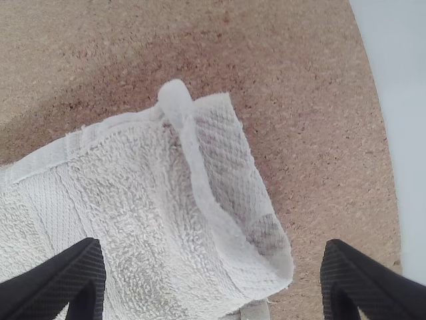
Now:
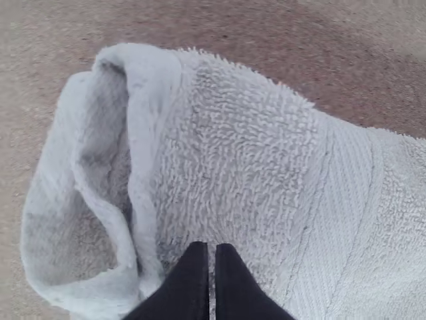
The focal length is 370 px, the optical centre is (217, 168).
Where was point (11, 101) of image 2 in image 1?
out of view
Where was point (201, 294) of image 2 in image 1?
on the gripper
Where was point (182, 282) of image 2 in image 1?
on the gripper
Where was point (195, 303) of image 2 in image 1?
on the gripper
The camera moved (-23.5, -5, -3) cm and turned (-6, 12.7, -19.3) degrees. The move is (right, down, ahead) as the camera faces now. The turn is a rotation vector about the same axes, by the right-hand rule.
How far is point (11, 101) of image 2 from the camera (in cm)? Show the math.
In image 1: out of view, so can't triangulate
Estimated depth ≈ 12.0 cm
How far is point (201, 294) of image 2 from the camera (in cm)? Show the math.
In image 1: it moves with the camera, so can't triangulate
Estimated depth ≈ 7.0 cm
